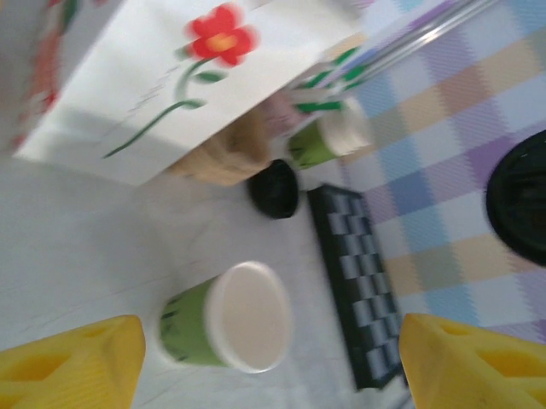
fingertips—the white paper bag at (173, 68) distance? 18.3 centimetres
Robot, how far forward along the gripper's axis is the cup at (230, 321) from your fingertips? 12.4 centimetres
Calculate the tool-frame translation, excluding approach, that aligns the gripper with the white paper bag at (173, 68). left 6.1 centimetres / up 5.8 centimetres
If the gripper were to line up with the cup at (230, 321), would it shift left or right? left
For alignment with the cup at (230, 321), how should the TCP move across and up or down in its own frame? left 2.9 centimetres / down 12.1 centimetres
